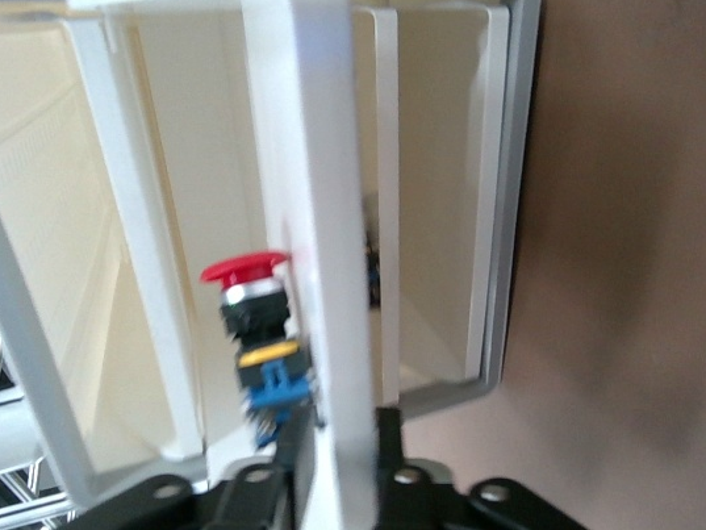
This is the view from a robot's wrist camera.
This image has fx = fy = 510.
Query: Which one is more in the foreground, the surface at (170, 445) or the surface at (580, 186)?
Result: It looks like the surface at (580, 186) is nearer.
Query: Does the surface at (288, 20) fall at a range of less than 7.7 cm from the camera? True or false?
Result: false
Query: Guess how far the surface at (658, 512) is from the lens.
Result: The surface at (658, 512) sits about 24.7 cm away.
